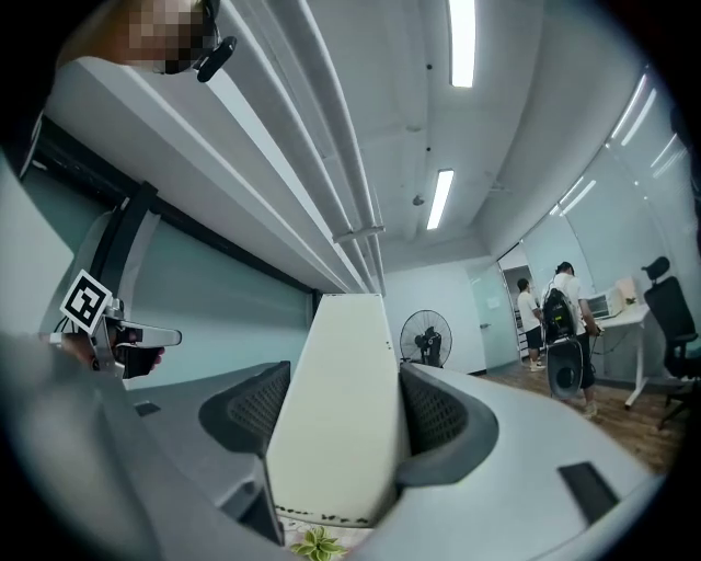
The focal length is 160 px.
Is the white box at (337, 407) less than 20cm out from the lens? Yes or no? yes
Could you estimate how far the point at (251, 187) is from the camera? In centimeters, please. 70.4cm
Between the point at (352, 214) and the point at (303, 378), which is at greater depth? the point at (352, 214)
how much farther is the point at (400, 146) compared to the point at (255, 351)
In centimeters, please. 68.7cm
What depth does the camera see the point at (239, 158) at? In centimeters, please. 56.4cm
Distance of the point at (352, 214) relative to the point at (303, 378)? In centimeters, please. 280.3cm
